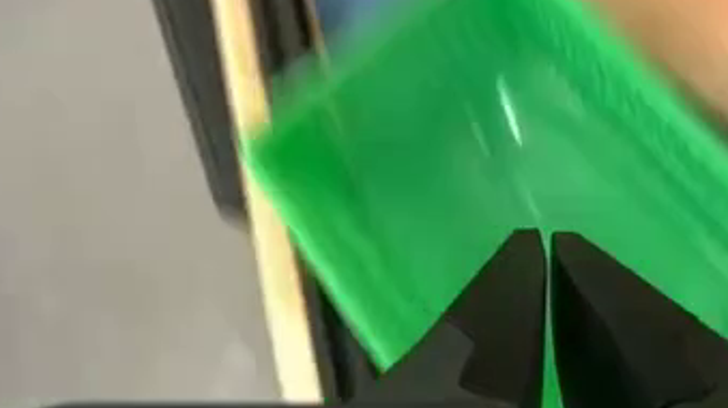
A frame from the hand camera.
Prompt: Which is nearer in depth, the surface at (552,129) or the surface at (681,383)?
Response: the surface at (681,383)

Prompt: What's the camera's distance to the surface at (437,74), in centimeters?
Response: ~24.6 cm

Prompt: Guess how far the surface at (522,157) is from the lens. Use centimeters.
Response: ~24.9 cm

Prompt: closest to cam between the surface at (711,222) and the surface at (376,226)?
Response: the surface at (711,222)

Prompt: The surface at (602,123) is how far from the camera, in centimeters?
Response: ~23.3 cm

